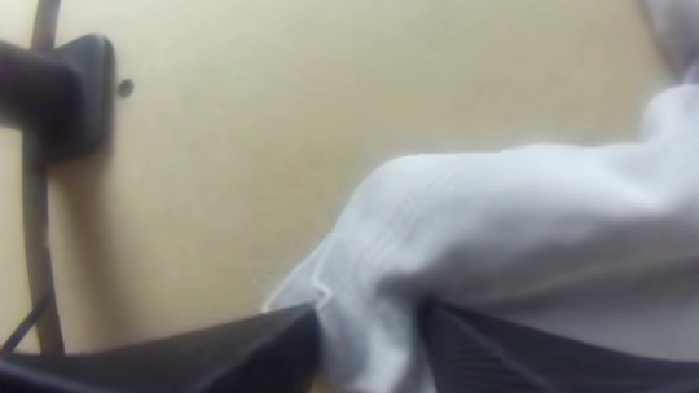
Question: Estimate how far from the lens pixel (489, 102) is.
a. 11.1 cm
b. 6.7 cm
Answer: a

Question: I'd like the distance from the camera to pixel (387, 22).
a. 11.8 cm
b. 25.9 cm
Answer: a

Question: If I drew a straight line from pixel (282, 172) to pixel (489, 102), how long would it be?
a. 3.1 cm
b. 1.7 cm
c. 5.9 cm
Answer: c

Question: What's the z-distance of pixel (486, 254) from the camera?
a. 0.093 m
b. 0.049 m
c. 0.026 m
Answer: a

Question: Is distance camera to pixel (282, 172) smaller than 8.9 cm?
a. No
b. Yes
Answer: a

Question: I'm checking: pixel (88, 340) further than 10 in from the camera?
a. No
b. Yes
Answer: a

